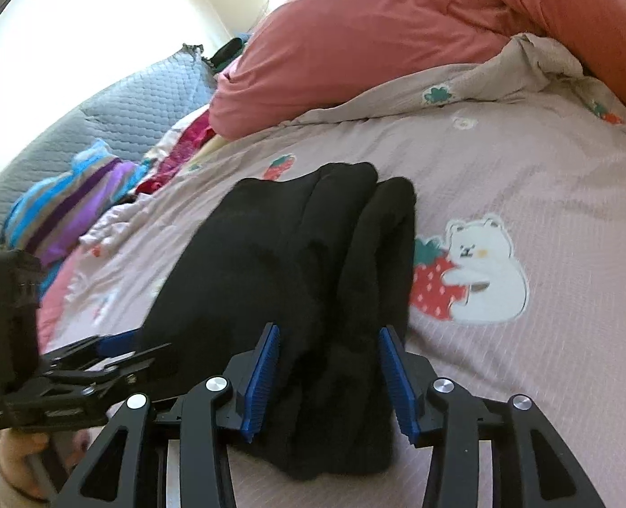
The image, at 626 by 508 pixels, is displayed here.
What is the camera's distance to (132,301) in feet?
1.159

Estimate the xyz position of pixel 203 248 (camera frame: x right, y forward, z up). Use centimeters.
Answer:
(-9.3, 22.1, 0.5)

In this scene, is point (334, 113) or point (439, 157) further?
point (334, 113)

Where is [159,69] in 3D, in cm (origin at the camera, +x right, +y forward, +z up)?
(-97.5, 123.6, 116.0)

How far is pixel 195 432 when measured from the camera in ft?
0.180

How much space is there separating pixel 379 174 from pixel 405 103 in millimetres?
151

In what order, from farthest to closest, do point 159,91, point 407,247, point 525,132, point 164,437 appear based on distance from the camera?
1. point 159,91
2. point 525,132
3. point 407,247
4. point 164,437

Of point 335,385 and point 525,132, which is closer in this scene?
point 335,385

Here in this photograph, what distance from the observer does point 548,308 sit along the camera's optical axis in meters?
0.110

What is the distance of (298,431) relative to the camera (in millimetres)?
110

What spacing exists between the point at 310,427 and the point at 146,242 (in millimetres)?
525

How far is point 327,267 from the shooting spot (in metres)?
0.145

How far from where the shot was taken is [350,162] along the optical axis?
12.54 inches

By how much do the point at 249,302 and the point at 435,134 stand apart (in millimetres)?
278

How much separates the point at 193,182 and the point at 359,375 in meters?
0.519

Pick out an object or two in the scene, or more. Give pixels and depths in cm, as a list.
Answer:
- grey quilted headboard [128,104]: 104.1 cm

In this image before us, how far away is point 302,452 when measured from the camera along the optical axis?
0.106 metres

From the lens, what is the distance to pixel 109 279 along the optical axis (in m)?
0.478
